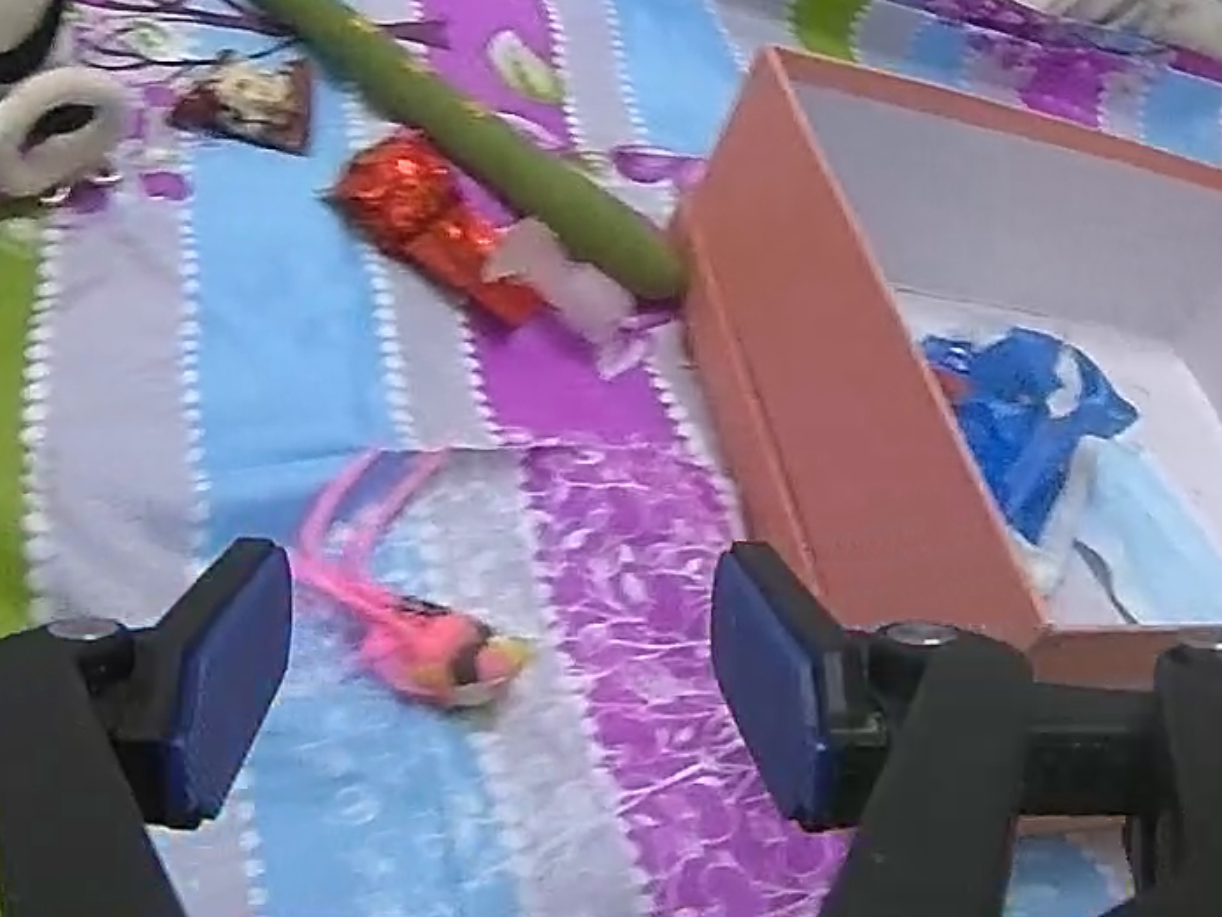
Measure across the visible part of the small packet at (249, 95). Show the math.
Real span ≈ 5.6 cm
Edges: (193, 81), (313, 111)
Span in the image = √((313 − 193)² + (111 − 81)²) = 124 px
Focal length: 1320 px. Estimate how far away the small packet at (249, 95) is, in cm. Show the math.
Distance from the camera = focal length × real span ÷ span in the image = 1320 × 5.6 ÷ 124 = 59.6 cm
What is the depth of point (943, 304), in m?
0.66
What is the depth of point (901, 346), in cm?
41.1
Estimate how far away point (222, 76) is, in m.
0.58
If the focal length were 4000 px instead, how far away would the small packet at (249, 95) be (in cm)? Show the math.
Distance from the camera = focal length × real span ÷ span in the image = 4000 × 5.6 ÷ 124 = 180.6 cm
